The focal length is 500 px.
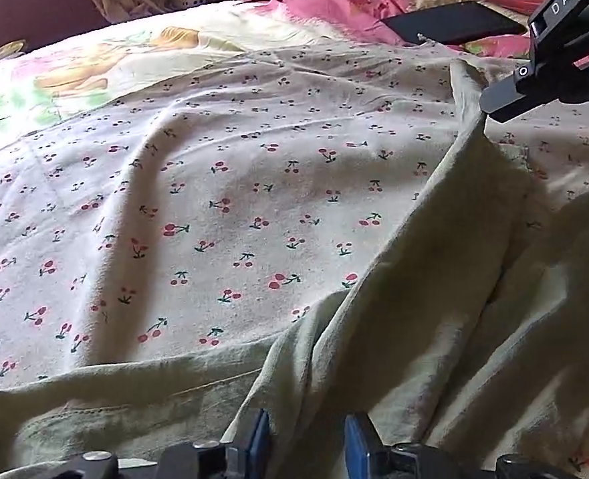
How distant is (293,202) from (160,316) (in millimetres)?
128

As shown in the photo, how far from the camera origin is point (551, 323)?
8.56 inches

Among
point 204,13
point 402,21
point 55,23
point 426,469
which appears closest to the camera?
point 426,469

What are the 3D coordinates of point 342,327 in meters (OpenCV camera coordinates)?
(0.019, 0.034, 0.192)

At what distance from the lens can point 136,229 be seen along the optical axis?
1.050 feet

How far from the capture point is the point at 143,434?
0.192 metres

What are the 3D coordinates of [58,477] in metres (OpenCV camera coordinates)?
(-0.045, 0.043, 0.079)

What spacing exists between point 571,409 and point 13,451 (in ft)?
0.813

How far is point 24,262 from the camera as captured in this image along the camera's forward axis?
30.5 centimetres

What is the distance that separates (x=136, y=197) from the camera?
1.111ft

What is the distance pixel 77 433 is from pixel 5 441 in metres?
0.038

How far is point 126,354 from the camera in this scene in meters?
0.237

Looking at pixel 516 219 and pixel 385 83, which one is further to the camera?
pixel 385 83

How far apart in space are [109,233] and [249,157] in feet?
0.422

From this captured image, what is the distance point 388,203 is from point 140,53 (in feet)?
1.650

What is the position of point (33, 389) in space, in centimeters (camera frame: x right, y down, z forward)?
(-11.9, 6.4, 19.5)

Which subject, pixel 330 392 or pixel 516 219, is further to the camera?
pixel 516 219

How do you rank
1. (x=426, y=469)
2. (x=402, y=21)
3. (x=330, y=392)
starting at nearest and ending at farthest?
1. (x=426, y=469)
2. (x=330, y=392)
3. (x=402, y=21)

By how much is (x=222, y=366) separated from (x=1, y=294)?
17.4cm

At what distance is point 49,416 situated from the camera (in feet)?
0.626

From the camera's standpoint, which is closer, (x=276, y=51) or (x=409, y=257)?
(x=409, y=257)

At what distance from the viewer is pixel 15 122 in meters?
0.527

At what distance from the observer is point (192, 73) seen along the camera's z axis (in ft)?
1.846
